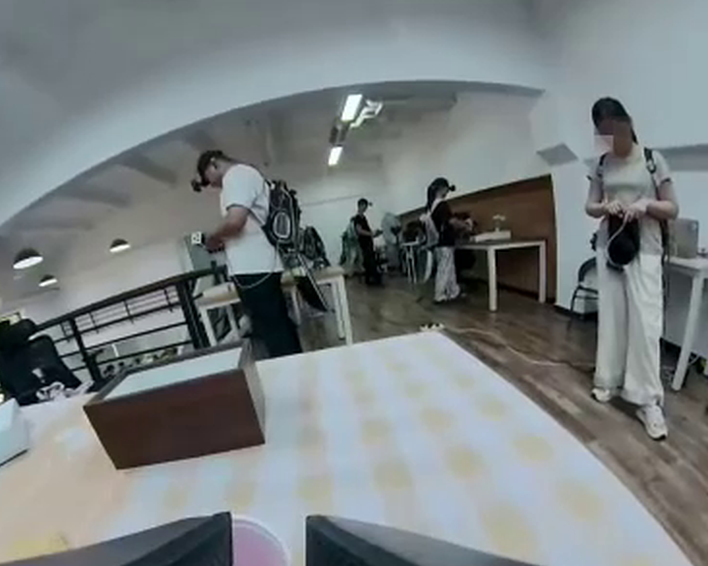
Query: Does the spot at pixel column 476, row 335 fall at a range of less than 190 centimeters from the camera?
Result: no
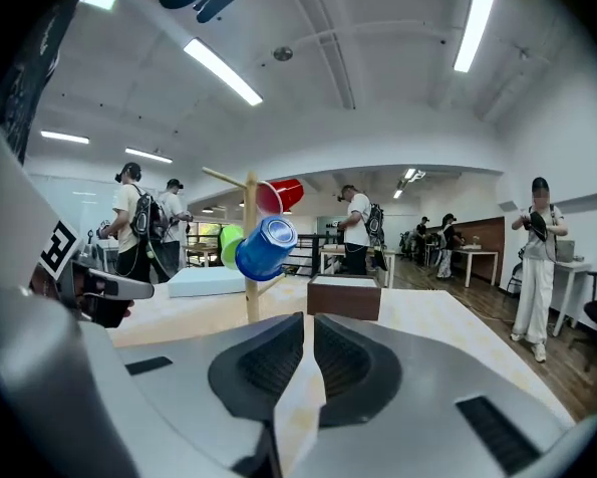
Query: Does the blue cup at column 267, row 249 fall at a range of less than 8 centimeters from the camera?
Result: no
